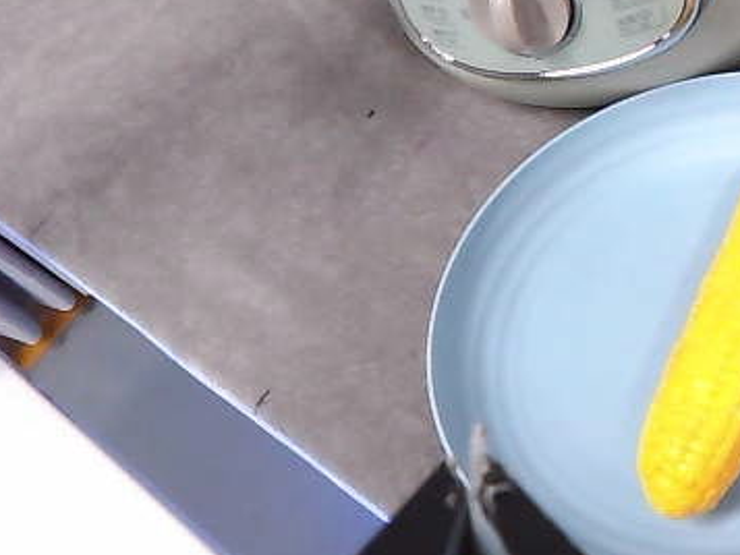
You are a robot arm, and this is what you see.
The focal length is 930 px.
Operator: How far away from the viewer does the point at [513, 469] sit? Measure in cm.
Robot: about 32.1 centimeters
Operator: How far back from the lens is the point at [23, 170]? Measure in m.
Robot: about 0.592 meters
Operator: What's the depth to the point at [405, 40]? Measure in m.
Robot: about 0.493 meters
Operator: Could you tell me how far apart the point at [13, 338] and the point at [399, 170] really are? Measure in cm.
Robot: about 142.6 centimeters
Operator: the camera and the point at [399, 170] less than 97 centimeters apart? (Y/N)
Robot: Y
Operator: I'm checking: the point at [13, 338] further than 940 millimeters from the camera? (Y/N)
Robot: Y
